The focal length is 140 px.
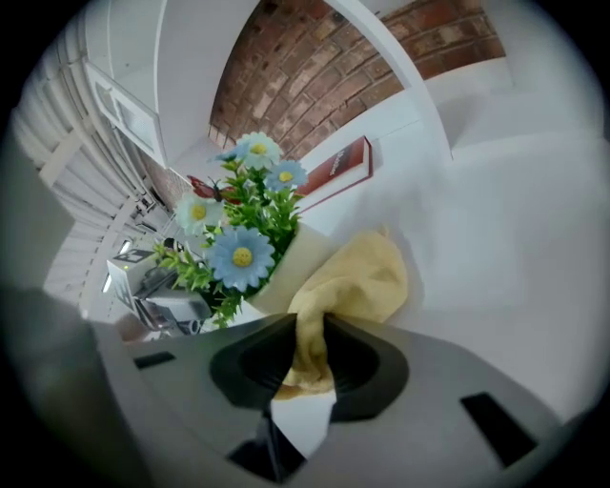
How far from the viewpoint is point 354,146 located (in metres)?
0.309

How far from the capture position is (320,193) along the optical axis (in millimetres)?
320

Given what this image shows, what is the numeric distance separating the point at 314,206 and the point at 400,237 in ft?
0.809

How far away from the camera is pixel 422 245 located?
0.122m

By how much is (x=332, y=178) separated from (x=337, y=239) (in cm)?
14.3

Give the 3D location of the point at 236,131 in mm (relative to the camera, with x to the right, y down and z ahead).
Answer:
(-346, -529, 539)

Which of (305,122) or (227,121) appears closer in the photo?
(305,122)

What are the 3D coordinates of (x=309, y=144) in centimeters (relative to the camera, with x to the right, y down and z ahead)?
(-0.2, -38.9, 50.6)

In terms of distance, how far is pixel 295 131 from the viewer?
0.473 m

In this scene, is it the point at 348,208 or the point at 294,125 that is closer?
the point at 348,208

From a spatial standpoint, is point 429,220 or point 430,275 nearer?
point 430,275

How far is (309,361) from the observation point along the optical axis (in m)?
0.094

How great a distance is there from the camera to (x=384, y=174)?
22.5 centimetres

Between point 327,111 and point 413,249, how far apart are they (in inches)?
19.75

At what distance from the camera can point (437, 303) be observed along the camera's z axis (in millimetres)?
88

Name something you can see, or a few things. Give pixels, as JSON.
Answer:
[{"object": "cloth", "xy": [357, 282]}]

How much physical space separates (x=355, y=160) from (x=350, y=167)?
2.2 centimetres

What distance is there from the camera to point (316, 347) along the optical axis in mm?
95
